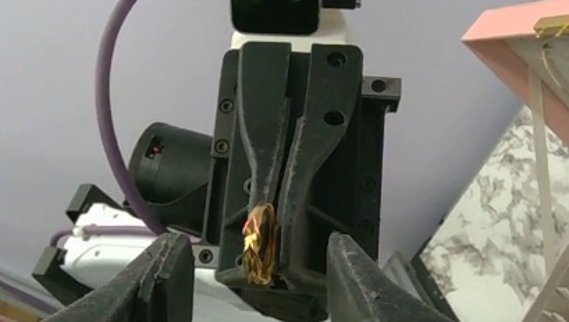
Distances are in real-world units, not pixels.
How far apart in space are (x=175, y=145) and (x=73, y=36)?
49.3 centimetres

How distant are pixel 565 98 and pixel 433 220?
46.7cm

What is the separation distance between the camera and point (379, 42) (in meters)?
0.796

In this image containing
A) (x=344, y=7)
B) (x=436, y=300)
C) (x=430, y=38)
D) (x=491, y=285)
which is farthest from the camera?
(x=430, y=38)

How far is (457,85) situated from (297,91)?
62.4 centimetres

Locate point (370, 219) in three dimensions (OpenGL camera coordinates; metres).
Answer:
(0.035, -0.024, -0.245)

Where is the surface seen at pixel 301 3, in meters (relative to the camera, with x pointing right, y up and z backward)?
(0.008, 0.072, -0.277)

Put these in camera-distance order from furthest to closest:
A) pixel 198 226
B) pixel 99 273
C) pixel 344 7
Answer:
pixel 99 273
pixel 198 226
pixel 344 7

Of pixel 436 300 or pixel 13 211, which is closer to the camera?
pixel 436 300

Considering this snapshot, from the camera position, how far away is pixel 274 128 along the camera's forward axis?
22.1 cm

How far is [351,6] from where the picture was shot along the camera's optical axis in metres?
0.288

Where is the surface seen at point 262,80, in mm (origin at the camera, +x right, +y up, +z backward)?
(-9, 32, -243)

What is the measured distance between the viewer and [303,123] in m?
0.223

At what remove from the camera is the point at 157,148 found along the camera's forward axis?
34.0 cm

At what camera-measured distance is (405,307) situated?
0.305 ft

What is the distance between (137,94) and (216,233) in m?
0.565

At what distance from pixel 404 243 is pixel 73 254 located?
0.530 meters

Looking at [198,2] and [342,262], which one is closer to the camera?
[342,262]

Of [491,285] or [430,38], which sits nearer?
[491,285]

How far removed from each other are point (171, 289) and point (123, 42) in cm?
70.6

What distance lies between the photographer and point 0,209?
824mm

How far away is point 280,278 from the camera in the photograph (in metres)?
0.189

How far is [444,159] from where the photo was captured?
2.792 feet
